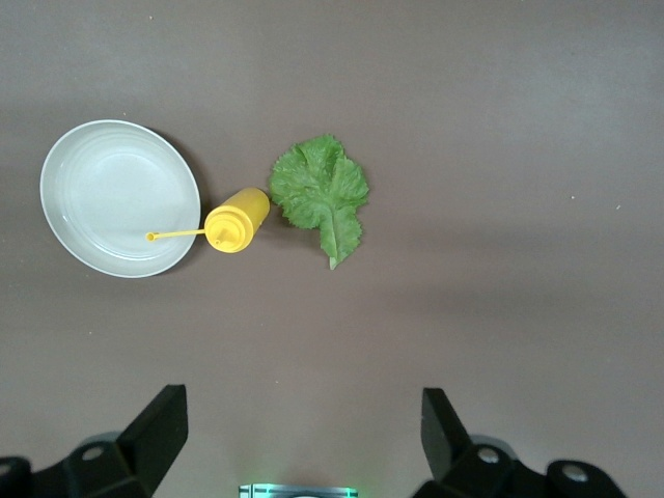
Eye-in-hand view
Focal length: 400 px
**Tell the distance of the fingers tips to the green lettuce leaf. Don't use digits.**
Thirty-seven centimetres

